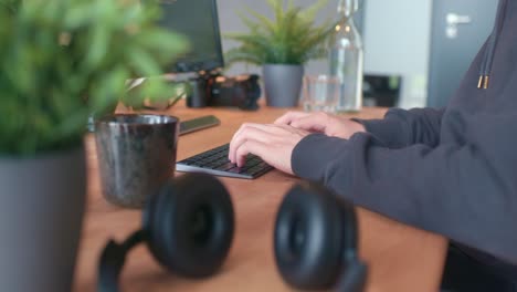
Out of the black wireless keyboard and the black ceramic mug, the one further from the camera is the black wireless keyboard.
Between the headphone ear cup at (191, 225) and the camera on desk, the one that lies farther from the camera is the camera on desk.
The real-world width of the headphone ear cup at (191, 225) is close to 8.0 cm.
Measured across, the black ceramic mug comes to 8.8 cm.
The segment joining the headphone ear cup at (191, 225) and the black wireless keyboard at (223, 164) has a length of 32.4 cm.
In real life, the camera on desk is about 14.0 cm long.
